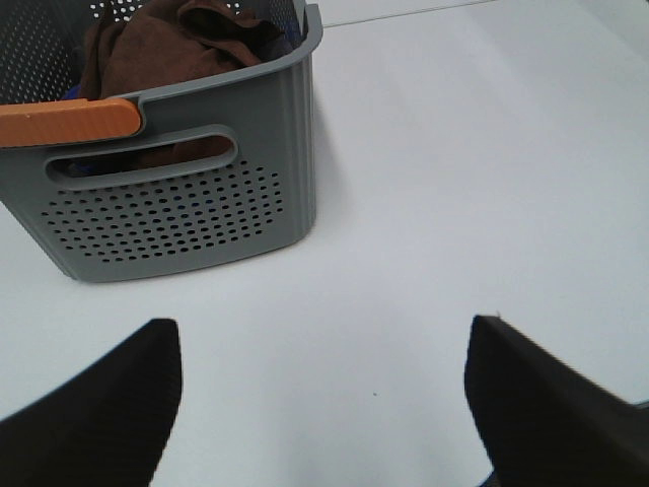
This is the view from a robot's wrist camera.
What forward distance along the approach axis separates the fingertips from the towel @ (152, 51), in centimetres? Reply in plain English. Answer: Looking down the gripper's axis, the fingertips are behind the towel @ (152, 51) by 35.3 cm.
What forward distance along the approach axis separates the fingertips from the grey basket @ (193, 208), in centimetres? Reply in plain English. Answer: Looking down the gripper's axis, the fingertips are behind the grey basket @ (193, 208) by 24.9 cm.
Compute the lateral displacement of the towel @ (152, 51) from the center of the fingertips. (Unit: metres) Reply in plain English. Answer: Centering the tool tip on the towel @ (152, 51) calls for a sideways translation of 0.139 m left.
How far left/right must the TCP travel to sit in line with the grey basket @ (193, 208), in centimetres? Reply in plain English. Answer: In the left-right direction, the grey basket @ (193, 208) is displaced from the claw by 9.2 cm left.
